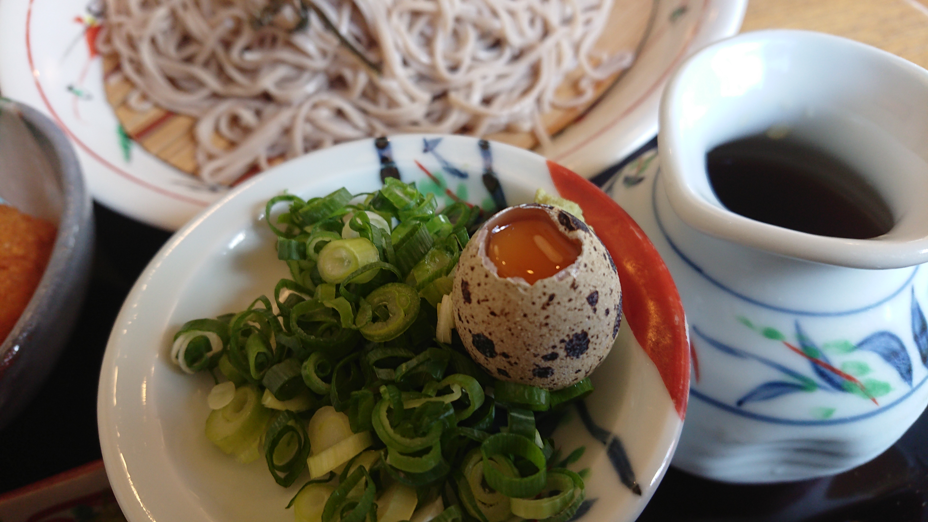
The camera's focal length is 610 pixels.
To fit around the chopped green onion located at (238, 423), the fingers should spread 1 cm.
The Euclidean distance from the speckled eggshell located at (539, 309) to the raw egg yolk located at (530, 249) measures 1 cm.
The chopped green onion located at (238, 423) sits 10 cm from the camera.
